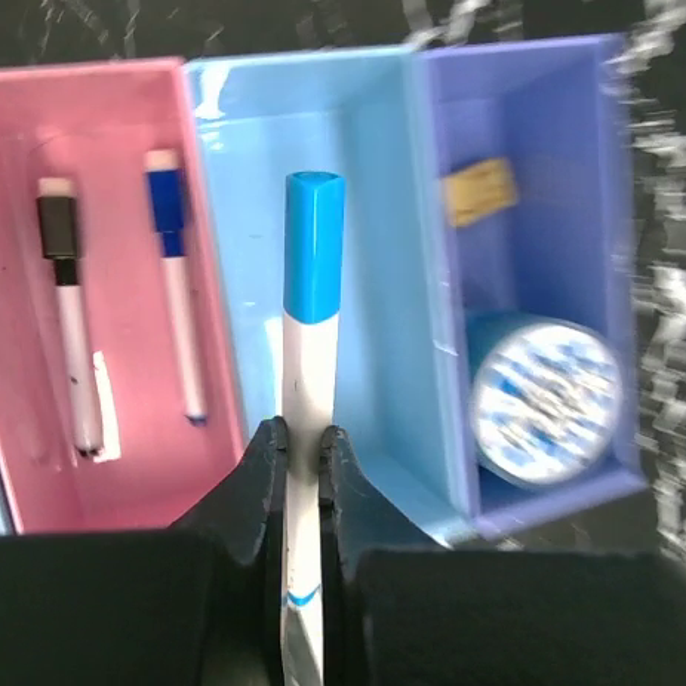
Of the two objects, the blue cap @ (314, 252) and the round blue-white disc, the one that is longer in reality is the round blue-white disc.
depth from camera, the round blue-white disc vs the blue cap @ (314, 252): farther
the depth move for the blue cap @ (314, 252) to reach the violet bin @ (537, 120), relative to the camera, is farther
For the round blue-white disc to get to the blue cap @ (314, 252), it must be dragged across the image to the left.
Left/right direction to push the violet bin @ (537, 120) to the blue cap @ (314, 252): left.
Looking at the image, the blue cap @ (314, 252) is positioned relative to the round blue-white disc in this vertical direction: up.
